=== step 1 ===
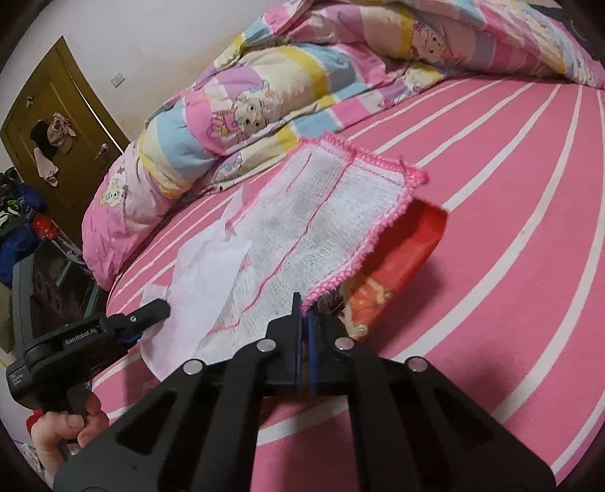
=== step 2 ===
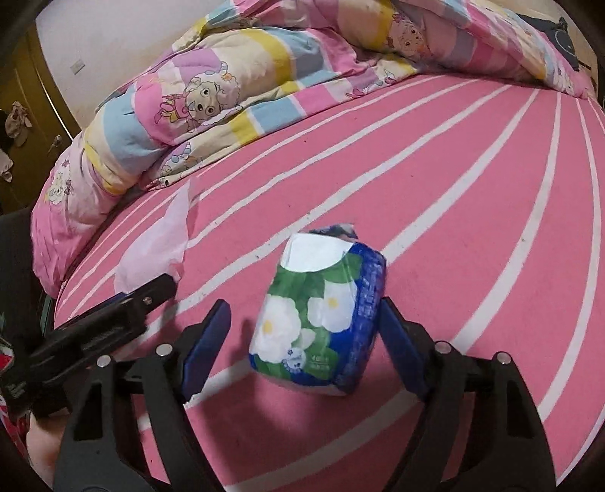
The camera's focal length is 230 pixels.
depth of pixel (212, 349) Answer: Roughly 89 mm from the viewpoint.
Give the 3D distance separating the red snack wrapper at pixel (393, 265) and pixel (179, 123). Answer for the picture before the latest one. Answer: It comes to 452 mm.
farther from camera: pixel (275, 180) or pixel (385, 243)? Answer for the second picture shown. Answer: Pixel (275, 180) is farther.
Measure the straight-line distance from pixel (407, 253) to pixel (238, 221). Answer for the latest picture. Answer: Roughly 137 mm in a straight line.
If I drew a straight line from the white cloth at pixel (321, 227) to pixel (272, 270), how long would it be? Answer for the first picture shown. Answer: They're about 44 mm apart.
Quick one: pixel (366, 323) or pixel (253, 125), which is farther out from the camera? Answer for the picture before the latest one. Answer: Pixel (253, 125), by depth.
